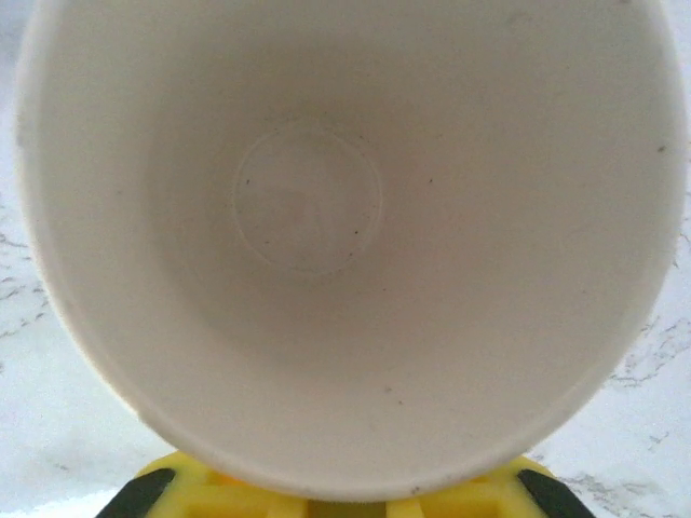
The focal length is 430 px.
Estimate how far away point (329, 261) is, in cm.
15.1
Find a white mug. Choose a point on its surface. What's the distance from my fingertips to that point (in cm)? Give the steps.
Where the fingertips would meet: pixel (348, 426), depth ≈ 9.3 cm
White mug: pixel (353, 240), depth ≈ 15.1 cm
Ahead = object depth - fingertip depth = 15.1 - 9.3 = 5.8 cm
Right of the fingertips ≈ 0.2 cm
Down from the fingertips ≈ -4.4 cm
Distance = sqrt(ahead^2 + right^2 + down^2) = sqrt(5.8^2 + 0.2^2 + (-4.4)^2) = 7.3 cm
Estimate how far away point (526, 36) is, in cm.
6.9
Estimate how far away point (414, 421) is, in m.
0.063
